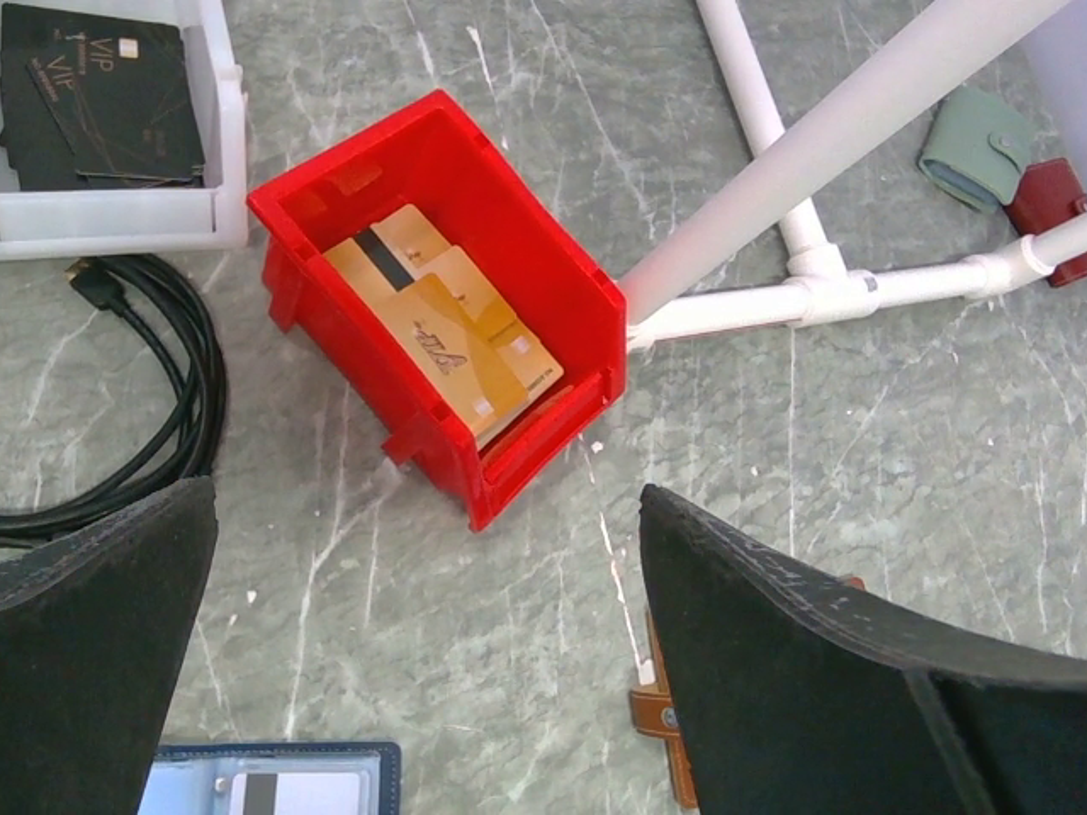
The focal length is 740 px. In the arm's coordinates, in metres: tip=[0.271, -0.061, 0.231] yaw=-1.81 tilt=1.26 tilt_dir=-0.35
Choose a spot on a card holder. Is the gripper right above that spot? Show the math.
Card holder: at (284, 776)
Where the gripper would land: (288, 599)
Gap right in the image ≈ 0.004 m
Gap up in the image ≈ -0.075 m
Image right, in the arm's axes = (cos(yaw), sin(yaw)) = (cos(-1.81), sin(-1.81)) = (-0.237, -0.972)
Image up, in the arm's axes = (-sin(yaw), cos(yaw)) = (0.972, -0.237)
Move = gap right × image right + gap up × image up = 0.004 × (-0.237, -0.972) + (-0.075) × (0.972, -0.237) = (-0.074, 0.014) m
Goal = tip + move = (0.271, -0.061) + (-0.074, 0.014) = (0.197, -0.047) m
Length of the move = √((-0.074)² + 0.014²) = 0.075 m
Lined up (within 0.02 m)? 0.075 ≥ 0.02, so no
